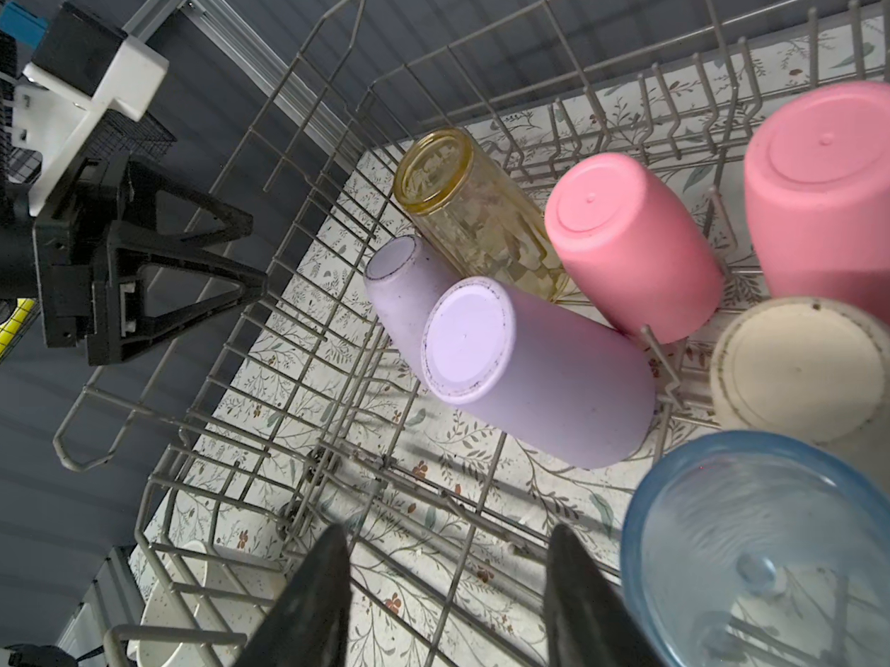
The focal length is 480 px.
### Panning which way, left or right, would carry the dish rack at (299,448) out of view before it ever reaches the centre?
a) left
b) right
b)

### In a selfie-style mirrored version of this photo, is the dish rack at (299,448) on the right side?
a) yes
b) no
a)

